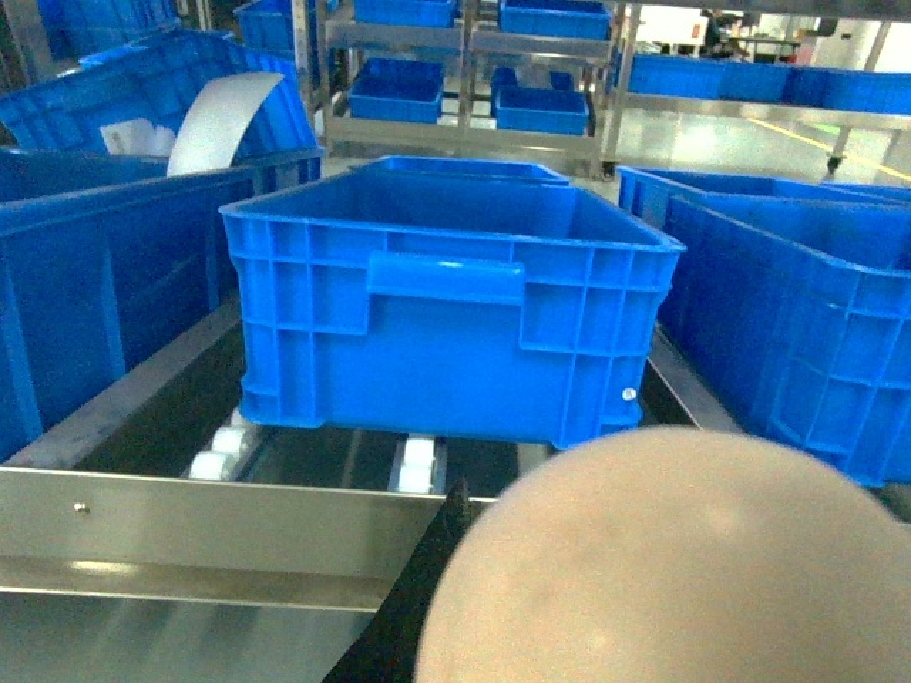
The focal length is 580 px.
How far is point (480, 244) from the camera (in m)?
0.382
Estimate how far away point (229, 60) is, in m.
0.810
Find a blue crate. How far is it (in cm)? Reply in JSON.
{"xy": [416, 302], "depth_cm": 40.3}
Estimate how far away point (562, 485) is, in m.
0.086
